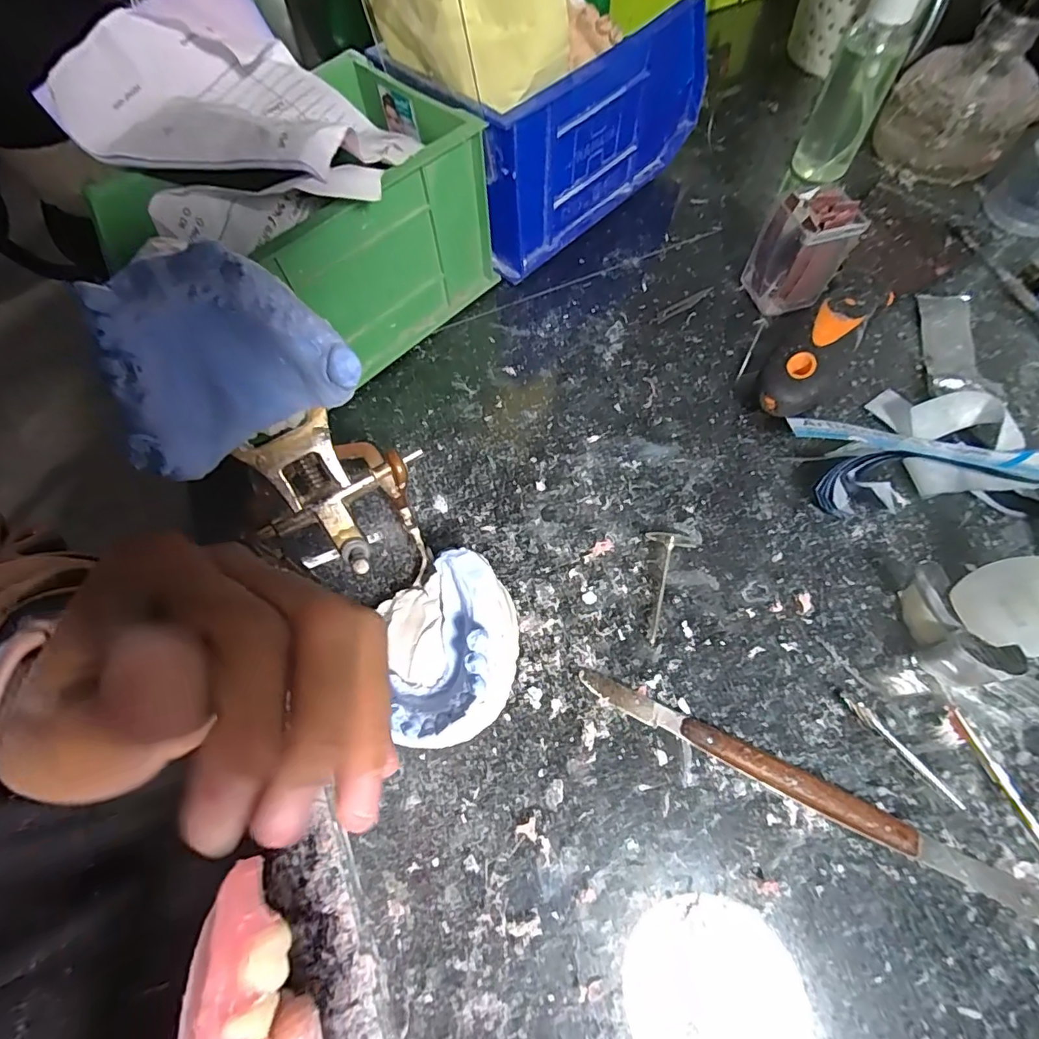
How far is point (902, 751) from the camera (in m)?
0.195
